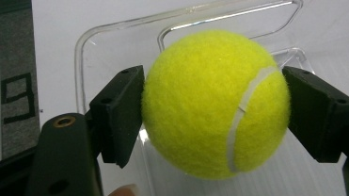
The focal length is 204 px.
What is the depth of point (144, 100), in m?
0.10
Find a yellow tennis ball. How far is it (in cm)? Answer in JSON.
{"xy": [213, 102], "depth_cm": 7.7}
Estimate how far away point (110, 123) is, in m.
0.07
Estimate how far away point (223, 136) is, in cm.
7.9
